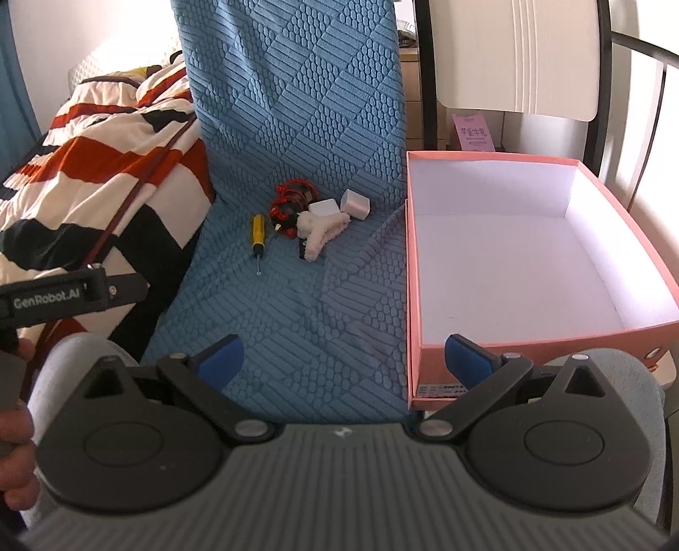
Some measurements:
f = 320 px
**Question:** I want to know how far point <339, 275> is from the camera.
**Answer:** The camera is 42.7 cm from point <339, 275>.

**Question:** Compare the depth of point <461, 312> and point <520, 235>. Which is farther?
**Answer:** It's point <520, 235>.

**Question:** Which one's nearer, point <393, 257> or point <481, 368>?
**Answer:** Point <481, 368> is nearer.

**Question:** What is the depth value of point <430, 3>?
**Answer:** I'd estimate 30.8 cm.

